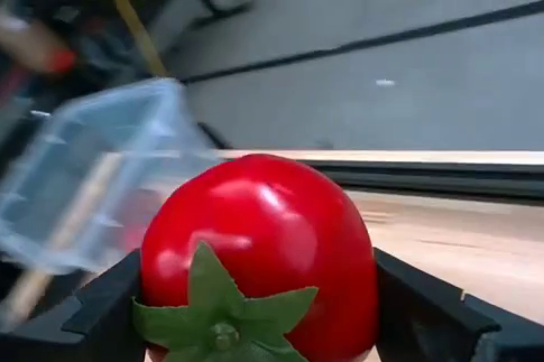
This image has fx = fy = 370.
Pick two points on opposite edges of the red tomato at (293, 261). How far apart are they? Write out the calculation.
Physical size ~ 5.7 cm
Edges: (162, 208), (376, 295)
Apparent size = sqrt((376 - 162)**2 + (295 - 208)**2) = 231 px
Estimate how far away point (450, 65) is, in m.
1.42
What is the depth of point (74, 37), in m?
2.05
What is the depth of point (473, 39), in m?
1.42
